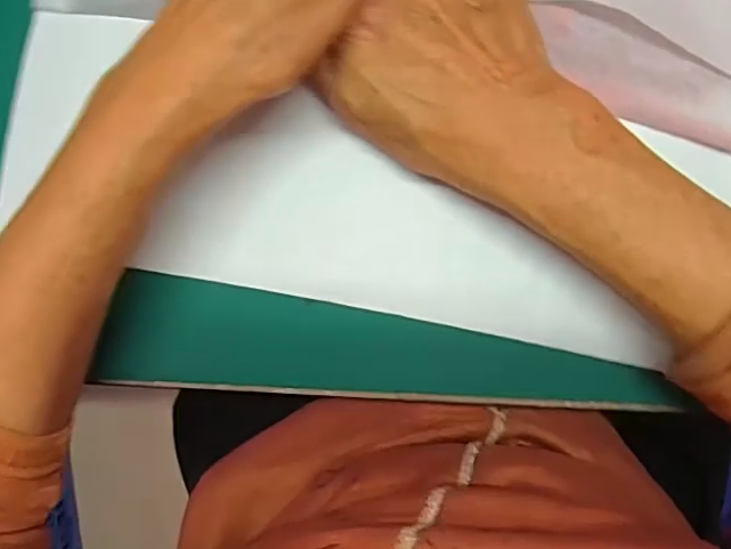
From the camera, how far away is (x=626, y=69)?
27.1 centimetres

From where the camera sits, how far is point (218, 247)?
11.51 inches

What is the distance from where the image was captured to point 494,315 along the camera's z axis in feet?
0.92

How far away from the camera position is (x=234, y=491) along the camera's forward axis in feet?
1.24

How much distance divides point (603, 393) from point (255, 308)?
0.499 ft

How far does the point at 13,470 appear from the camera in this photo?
221 mm

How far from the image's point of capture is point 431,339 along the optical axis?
11.28 inches

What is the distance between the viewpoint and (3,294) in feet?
0.70

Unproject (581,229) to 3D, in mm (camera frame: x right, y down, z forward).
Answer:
(74, -17, 236)

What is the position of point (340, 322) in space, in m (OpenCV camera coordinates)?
(-0.010, 0.020, 0.289)

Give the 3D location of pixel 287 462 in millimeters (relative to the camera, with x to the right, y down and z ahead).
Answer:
(-43, 102, 374)

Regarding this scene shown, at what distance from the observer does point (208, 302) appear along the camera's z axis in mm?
294

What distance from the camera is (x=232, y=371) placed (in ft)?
0.96
